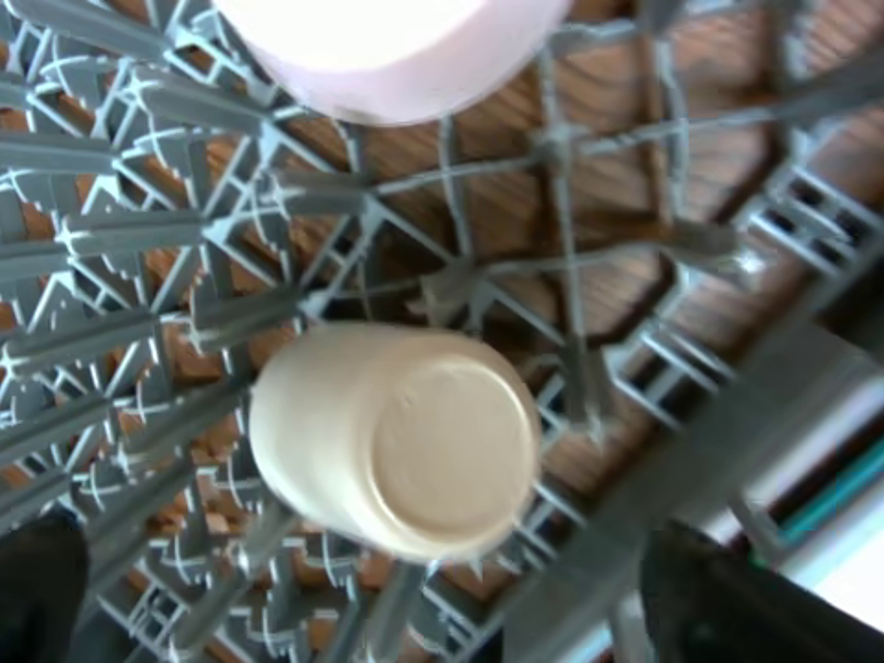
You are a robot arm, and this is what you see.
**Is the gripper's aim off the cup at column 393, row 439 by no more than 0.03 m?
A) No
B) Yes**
B

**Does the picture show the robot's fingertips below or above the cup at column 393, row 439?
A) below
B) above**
A

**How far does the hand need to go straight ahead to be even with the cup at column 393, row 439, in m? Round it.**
0.05 m

